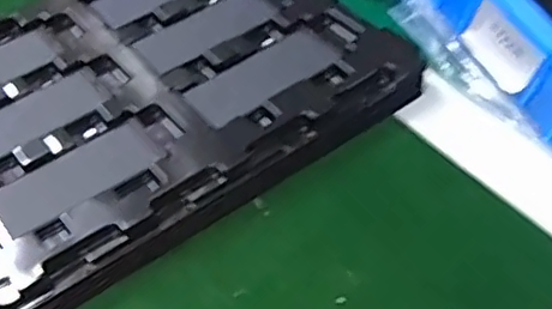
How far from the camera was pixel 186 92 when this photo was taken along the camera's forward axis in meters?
0.413

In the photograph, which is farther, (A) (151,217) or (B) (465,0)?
(B) (465,0)

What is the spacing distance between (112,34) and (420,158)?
0.681 ft

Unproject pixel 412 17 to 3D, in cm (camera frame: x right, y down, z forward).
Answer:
(8.7, -8.9, 47.0)

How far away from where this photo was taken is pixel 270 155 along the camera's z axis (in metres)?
0.381

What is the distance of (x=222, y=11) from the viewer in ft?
1.516

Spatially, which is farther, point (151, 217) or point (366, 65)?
point (366, 65)

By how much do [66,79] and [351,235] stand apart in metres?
0.193

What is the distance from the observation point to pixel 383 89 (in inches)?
16.39

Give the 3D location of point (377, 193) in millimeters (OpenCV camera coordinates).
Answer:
(55, 21, 393)

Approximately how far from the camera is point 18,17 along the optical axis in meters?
0.452

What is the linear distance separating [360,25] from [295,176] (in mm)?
111

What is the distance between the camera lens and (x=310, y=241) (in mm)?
371

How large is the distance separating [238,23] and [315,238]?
0.158m

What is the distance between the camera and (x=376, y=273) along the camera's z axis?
35.7 centimetres

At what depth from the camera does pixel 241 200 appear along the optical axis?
0.380m

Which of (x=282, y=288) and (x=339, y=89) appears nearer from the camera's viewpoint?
(x=282, y=288)

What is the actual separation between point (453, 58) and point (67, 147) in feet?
0.788

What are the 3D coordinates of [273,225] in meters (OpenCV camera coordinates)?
(-0.002, 0.038, 0.377)

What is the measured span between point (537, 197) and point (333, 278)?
0.128 meters

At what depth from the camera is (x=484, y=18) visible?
41.7 centimetres
